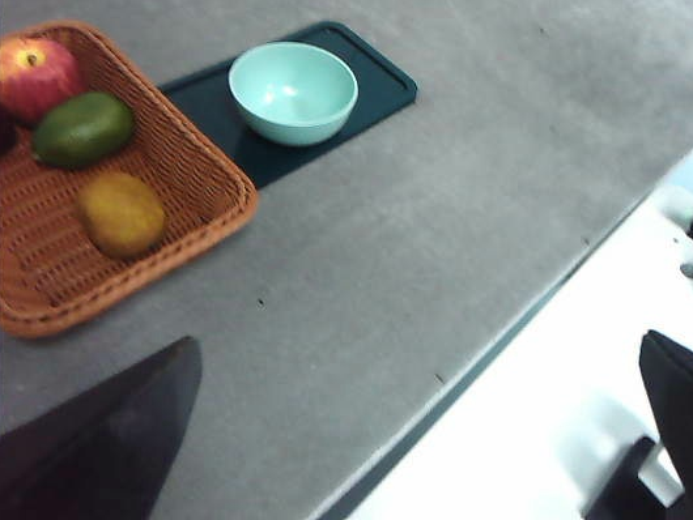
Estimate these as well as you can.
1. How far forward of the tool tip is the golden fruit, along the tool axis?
31.3 cm forward.
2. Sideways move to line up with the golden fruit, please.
Approximately 22.6 cm left.
